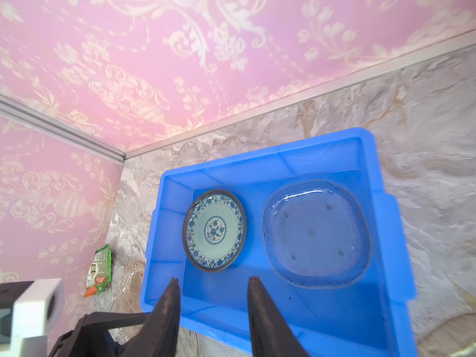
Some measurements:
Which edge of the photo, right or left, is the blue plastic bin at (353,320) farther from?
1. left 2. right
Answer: 1. left
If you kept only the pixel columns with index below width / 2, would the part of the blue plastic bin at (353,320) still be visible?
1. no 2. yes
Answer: 1. no
